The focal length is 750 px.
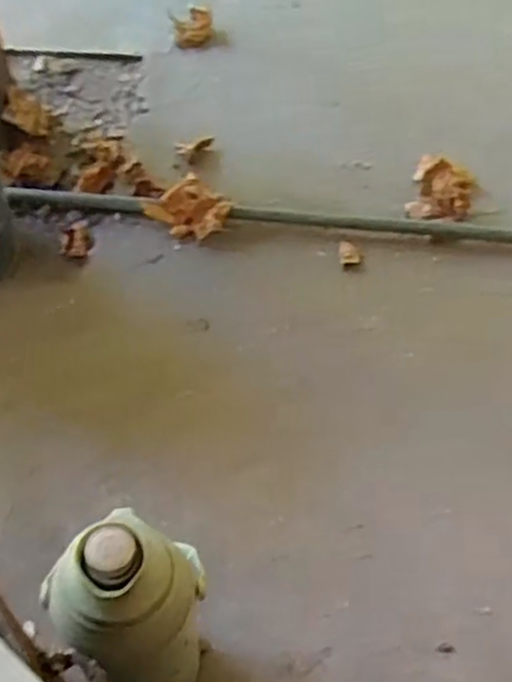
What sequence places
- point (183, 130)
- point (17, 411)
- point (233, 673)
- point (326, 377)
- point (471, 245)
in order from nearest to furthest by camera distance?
point (233, 673) < point (17, 411) < point (326, 377) < point (471, 245) < point (183, 130)

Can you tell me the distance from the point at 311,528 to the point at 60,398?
1.543ft

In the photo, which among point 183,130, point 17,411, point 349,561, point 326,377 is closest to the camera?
point 349,561

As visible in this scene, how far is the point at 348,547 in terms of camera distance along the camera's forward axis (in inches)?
43.57

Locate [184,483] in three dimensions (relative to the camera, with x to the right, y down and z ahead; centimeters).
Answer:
(-11.4, 22.8, 116.8)

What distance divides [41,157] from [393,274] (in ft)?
2.46

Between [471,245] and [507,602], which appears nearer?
[507,602]

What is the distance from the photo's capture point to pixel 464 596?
1.08m

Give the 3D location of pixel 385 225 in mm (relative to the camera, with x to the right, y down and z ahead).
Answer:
(238, -209, 1500)

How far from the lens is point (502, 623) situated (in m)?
1.05

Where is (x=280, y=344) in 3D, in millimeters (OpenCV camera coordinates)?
(41, 11, 1373)

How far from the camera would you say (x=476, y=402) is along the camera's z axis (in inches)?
51.48

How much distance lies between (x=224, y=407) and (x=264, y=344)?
0.15 m

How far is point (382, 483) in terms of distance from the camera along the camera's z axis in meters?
1.19

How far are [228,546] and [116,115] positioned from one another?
104.9cm

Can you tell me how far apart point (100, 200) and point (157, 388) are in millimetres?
441

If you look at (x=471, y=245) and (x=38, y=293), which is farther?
(x=471, y=245)

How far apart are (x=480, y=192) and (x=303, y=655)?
96.2 centimetres

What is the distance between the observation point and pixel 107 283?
1.38m

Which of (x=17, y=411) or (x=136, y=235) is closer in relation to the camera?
(x=17, y=411)

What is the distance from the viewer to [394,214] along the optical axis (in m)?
1.60

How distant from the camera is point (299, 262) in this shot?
1.46 metres

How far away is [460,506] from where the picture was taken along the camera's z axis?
1164 mm
